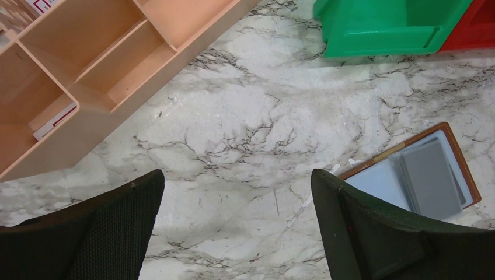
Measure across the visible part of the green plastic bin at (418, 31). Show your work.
Physical size ≈ 12.1 cm
Edges: (322, 28), (453, 28)
Size in pixels = 453 − 322 = 131 px
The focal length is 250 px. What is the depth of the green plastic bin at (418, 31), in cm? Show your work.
Depth = focal length × physical size ÷ size in pixels = 250 × 12.1 ÷ 131 = 23.1 cm
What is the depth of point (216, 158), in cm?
27.4
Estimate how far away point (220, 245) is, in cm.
27.7
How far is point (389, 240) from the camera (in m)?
0.069
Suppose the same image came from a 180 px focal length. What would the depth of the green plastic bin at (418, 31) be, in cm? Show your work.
Depth = focal length × physical size ÷ size in pixels = 180 × 12.1 ÷ 131 = 16.6 cm
